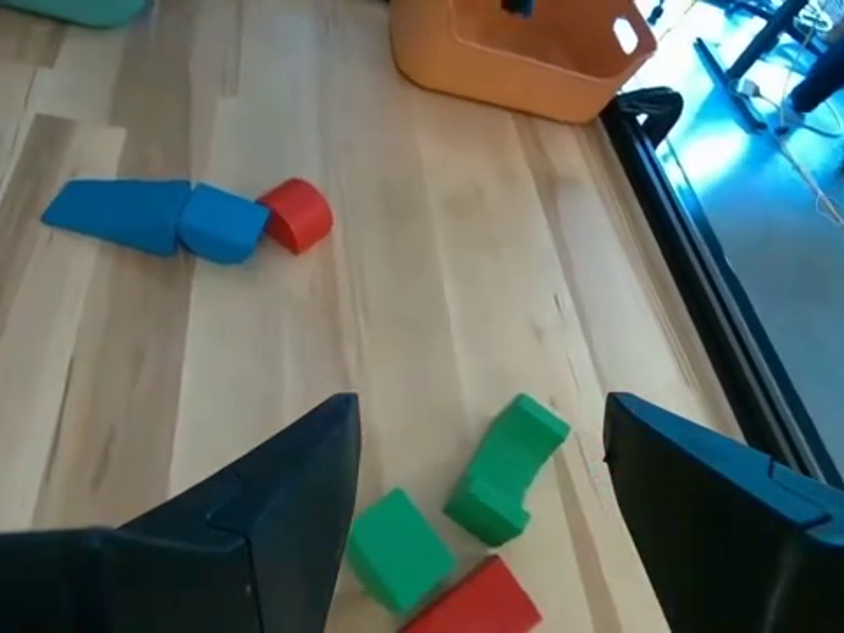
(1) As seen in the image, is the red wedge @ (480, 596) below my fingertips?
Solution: yes
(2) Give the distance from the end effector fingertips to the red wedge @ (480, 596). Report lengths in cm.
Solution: 14.5 cm
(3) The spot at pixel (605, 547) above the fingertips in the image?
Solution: no
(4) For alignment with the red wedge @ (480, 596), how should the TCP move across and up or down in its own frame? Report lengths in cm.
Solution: right: 0.7 cm; down: 12.4 cm
